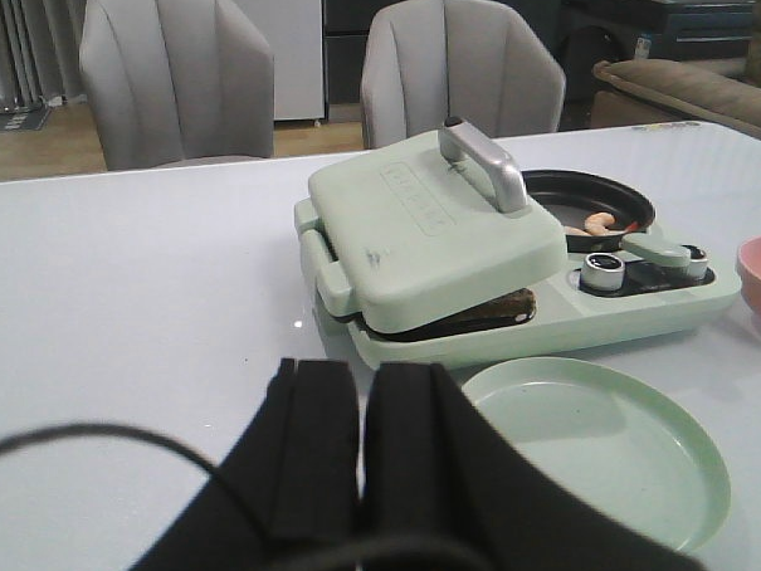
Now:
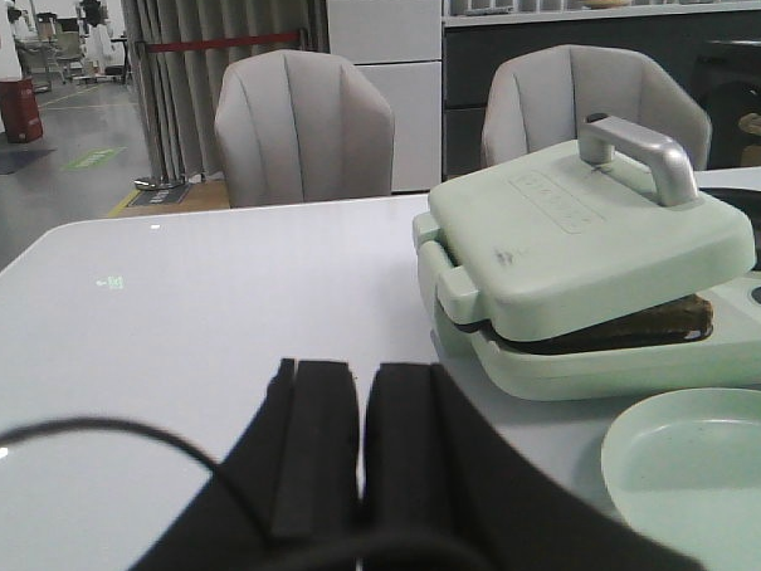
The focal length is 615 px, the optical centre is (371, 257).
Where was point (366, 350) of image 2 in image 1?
[253, 331]
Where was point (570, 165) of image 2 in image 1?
[432, 159]
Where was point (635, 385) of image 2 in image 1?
[475, 359]
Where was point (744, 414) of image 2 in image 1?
[556, 377]
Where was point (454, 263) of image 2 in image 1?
[332, 254]
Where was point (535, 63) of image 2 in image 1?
[410, 12]
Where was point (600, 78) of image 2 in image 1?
[471, 30]
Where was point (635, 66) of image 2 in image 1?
[502, 19]
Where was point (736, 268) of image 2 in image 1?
[552, 270]
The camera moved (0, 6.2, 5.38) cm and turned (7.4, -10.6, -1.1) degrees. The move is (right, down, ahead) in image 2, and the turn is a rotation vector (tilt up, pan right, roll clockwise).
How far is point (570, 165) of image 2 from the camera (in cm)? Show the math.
In image 1: (432, 159)
Lens distortion: small
Corrected for the turn = (432, 159) rotated by (-7.4, 10.6, 1.1) degrees = (550, 240)
Parallax in y = 240 - 165 = 75 px
Pixels from centre = 240 - 257 = -17 px
Depth = (focal length × move down - pixels from centre × move ahead) / parallax = (615 × 6.2 - (-17) × 5.38) / 75 = (3813 - (-91.46)) / 75 = 3904.46 / 75 = 52.1 cm
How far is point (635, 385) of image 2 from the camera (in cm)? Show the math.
In image 1: (475, 359)
Lens distortion: small
Corrected for the turn = (475, 359) rotated by (-7.4, 10.6, 1.1) degrees = (600, 454)
Parallax in y = 454 - 385 = 69 px
Pixels from centre = 454 - 257 = 197 px
Depth = (focal length × move down - pixels from centre × move ahead) / parallax = (615 × 6.2 - 197 × 5.38) / 69 = (3813 - 1059.86) / 69 = 2753.14 / 69 = 39.9 cm
